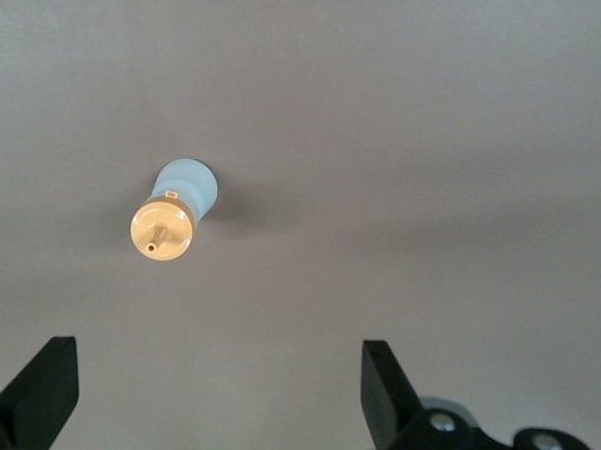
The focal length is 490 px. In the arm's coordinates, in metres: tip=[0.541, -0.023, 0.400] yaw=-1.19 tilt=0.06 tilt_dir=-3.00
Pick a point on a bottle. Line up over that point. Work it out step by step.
Bottle: pixel (176, 212)
Where the gripper would land: (247, 165)
Gap right in the picture: about -0.056 m
Gap up in the picture: about -0.014 m
Picture right, in the arm's axes = (cos(yaw), sin(yaw)) = (cos(-1.19), sin(-1.19)) = (0.372, -0.928)
Picture up, in the arm's axes = (-sin(yaw), cos(yaw)) = (0.928, 0.372)
Move = gap right * picture right + gap up * picture up = -0.056 * (0.372, -0.928) + (-0.014) * (0.928, 0.372) = (-0.034, 0.047) m
Target = tip + move = (0.541, -0.023) + (-0.034, 0.047) = (0.507, 0.024) m
Distance to move = sqrt((-0.034)^2 + 0.047^2) = 0.058 m
Lined up to begin with (within 0.02 m)? 0.058 >= 0.02, so no
